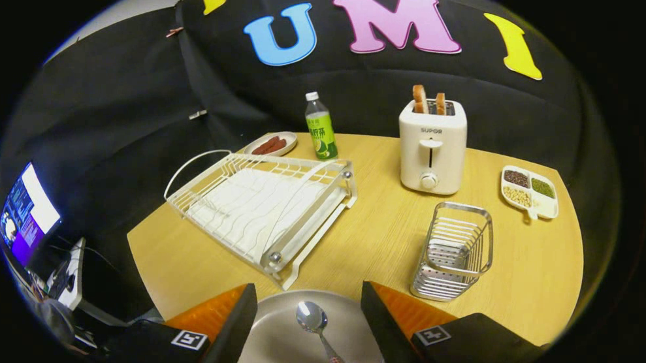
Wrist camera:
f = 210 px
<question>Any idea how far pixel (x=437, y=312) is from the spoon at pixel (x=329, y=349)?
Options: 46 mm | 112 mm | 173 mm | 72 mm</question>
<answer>173 mm</answer>
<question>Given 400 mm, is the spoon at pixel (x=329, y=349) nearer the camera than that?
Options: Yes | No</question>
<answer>Yes</answer>
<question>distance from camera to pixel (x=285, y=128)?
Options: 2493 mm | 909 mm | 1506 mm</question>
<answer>909 mm</answer>
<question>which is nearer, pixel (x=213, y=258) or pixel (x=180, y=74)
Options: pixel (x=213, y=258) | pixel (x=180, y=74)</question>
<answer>pixel (x=213, y=258)</answer>
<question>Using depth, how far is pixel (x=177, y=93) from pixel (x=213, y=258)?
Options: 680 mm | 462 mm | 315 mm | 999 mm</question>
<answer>999 mm</answer>
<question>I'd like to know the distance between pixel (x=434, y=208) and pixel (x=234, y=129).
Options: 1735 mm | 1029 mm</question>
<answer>1029 mm</answer>
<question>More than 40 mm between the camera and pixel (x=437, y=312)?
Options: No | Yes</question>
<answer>Yes</answer>
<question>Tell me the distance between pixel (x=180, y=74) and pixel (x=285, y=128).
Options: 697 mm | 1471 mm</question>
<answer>697 mm</answer>
